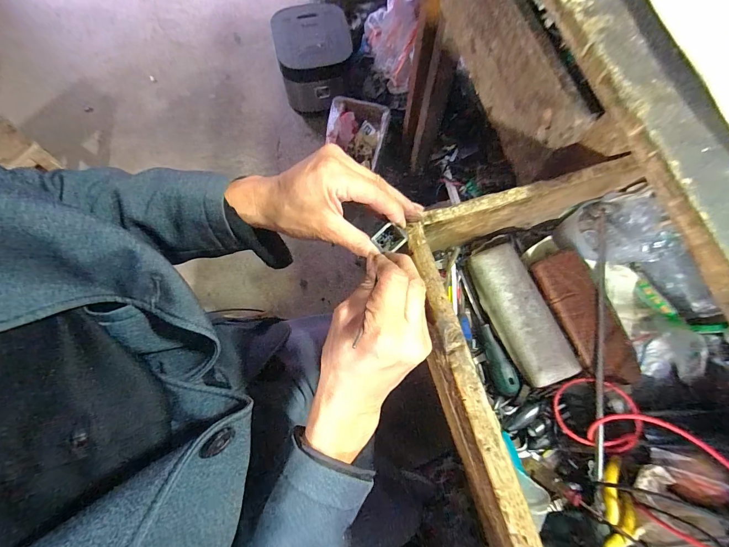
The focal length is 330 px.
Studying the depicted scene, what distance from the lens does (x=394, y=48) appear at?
1072 mm

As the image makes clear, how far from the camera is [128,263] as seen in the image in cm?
23.6

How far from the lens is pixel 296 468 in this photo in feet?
0.85

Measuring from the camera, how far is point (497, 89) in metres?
0.46

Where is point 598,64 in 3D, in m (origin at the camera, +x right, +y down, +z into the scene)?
(0.192, -0.170, 0.273)

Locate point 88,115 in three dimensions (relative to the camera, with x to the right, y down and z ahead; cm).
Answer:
(-106.2, -60.8, 128.1)

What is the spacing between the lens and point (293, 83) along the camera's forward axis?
109.6 cm

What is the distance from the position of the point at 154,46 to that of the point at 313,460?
1.70m

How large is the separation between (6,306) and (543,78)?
510 millimetres

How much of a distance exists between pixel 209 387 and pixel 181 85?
4.724ft

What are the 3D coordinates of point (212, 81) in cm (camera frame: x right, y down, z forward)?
(-60.2, -76.0, 132.0)

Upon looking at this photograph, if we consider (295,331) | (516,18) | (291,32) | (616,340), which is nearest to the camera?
(616,340)

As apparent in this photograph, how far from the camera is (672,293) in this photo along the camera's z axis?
1.163ft

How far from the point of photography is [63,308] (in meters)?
0.23

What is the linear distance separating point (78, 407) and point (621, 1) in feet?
1.73

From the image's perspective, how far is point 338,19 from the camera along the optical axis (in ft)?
3.43

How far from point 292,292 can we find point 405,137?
0.62m

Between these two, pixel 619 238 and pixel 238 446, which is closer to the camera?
pixel 238 446

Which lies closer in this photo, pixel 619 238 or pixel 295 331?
pixel 619 238

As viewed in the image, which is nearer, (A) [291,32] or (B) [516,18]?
(B) [516,18]

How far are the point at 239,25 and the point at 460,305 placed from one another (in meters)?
1.64

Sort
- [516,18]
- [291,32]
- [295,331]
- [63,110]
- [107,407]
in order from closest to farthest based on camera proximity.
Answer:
[107,407]
[516,18]
[295,331]
[291,32]
[63,110]

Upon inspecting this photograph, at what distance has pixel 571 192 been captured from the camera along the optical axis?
347 millimetres
